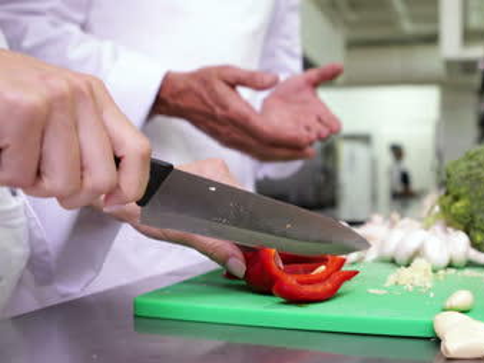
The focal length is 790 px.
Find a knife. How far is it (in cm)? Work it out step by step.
Position in the image: (238, 216)
Edge pixels: (146, 190), (367, 247)
Apparent span = √((367 - 146)² + (247 - 190)²) = 228 px
Actual span ≈ 17.9 cm
Distance from the camera = focal length × actual span / apparent span = 790 × 17.9 / 228 = 62.0 cm
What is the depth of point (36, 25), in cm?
93.8
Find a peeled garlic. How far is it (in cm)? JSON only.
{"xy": [468, 340], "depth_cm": 50.1}
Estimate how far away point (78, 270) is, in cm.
82.5
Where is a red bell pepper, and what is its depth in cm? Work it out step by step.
Position in the image: (291, 272)
Edge pixels: (247, 267), (354, 275)
Apparent span = √((354 - 247)² + (275 - 267)²) = 107 px
Actual span ≈ 8.7 cm
Distance from the camera = focal length × actual span / apparent span = 790 × 8.7 / 107 = 64.2 cm
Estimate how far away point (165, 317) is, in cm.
61.9
